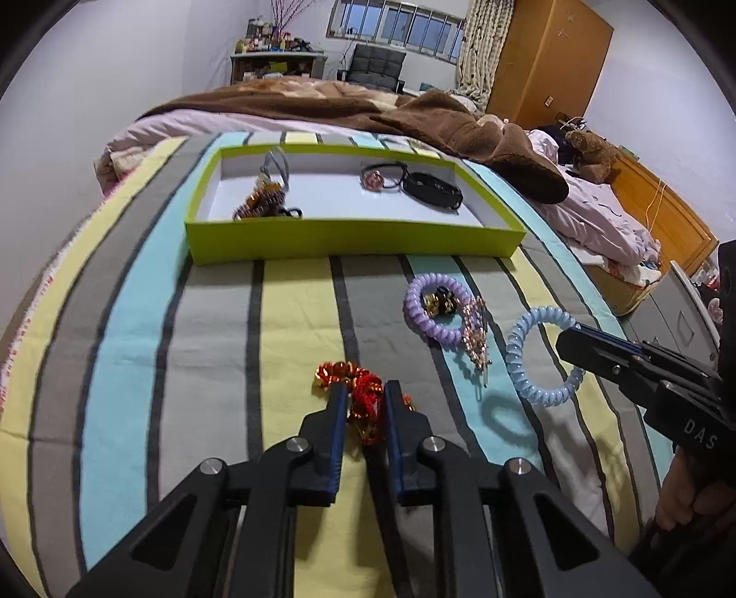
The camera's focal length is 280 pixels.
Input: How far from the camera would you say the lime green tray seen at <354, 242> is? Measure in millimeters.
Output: 186mm
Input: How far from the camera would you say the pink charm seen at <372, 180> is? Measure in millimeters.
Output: 258mm
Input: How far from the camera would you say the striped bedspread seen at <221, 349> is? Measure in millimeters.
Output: 132mm
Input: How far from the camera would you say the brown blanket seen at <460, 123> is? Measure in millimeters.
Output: 593mm
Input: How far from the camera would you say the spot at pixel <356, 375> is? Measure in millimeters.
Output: 131mm
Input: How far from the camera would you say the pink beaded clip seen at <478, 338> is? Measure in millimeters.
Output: 159mm
